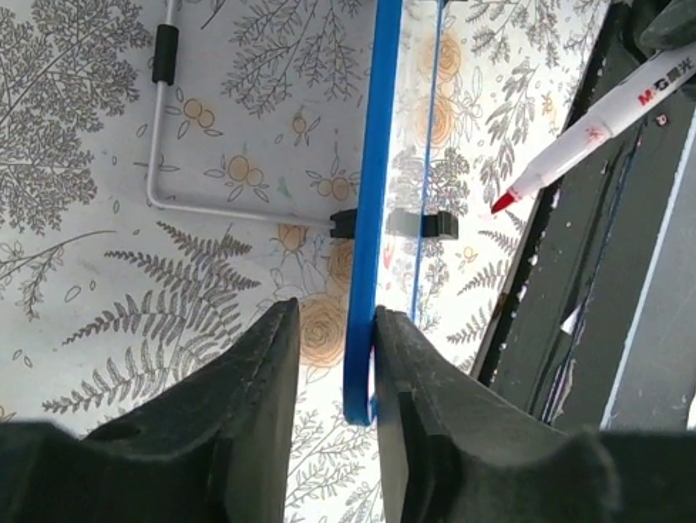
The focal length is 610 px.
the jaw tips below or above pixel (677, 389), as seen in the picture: above
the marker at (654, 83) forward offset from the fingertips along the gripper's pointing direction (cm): 4.7
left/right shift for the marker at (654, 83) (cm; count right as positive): 7.9
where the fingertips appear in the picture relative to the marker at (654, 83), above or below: below
